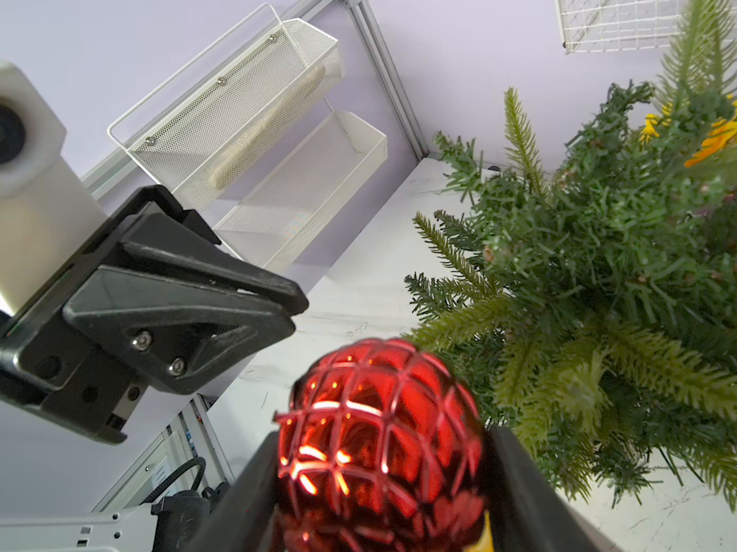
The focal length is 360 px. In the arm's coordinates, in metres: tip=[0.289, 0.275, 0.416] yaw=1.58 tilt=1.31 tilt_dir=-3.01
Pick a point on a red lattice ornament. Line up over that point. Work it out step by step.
Red lattice ornament: at (382, 432)
Where the gripper would land: (387, 450)
Offset right in the image ≈ 0.012 m
Offset up in the image ≈ -0.008 m (measured in the arm's xy plane; from this camera angle, the point appears above the landing spot)
Image right, in the arm's axes = (cos(yaw), sin(yaw)) = (cos(1.58), sin(1.58)) = (-0.009, 1.000)
Image up, in the arm's axes = (-sin(yaw), cos(yaw)) = (-1.000, -0.009)
Move = offset right × image right + offset up × image up = 0.012 × (-0.009, 1.000) + (-0.008) × (-1.000, -0.009) = (0.008, 0.012) m
Target = tip + move = (0.289, 0.275) + (0.008, 0.012) = (0.297, 0.287) m
Length of the move = √(0.008² + 0.012²) = 0.014 m
Lined up already (within 0.02 m)? 0.014 < 0.02, so yes
